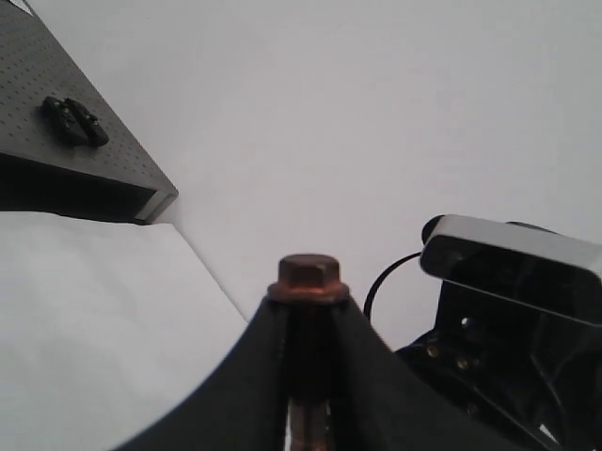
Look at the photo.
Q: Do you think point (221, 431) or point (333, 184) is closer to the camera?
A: Point (221, 431) is closer to the camera.
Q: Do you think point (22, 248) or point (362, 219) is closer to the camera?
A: Point (22, 248) is closer to the camera.
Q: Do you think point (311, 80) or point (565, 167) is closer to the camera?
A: Point (565, 167) is closer to the camera.
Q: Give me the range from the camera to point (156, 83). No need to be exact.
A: Around 0.90 m.
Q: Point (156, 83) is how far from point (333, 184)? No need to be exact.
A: They're about 0.41 m apart.
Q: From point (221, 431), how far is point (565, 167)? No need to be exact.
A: They're about 0.70 m apart.
